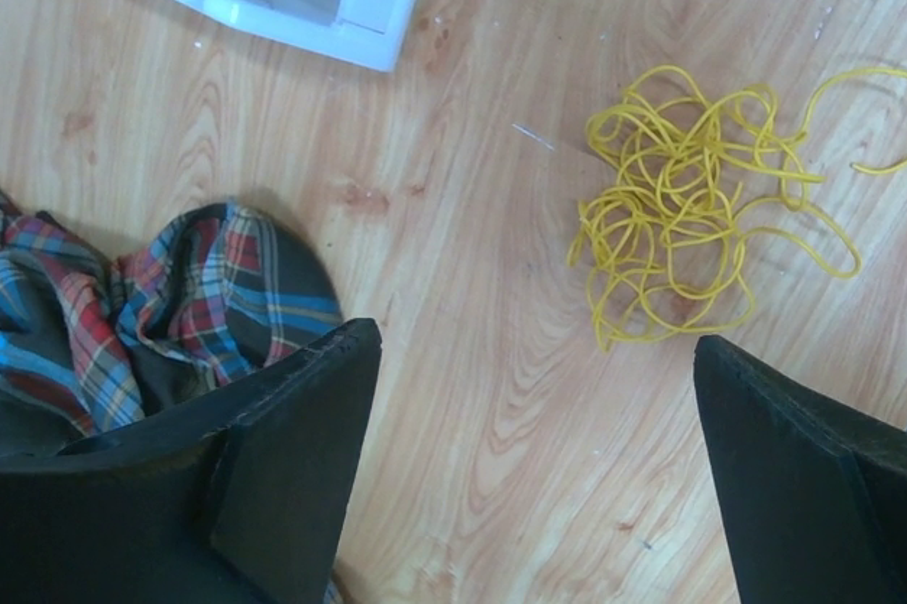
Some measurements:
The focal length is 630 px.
If I poke the plaid shirt at (68, 340) on its right side, will it slide toward the centre of the photo?
no
Suppose the plaid shirt at (68, 340) gets nudged to the left in the picture; would it end up more centred?
no
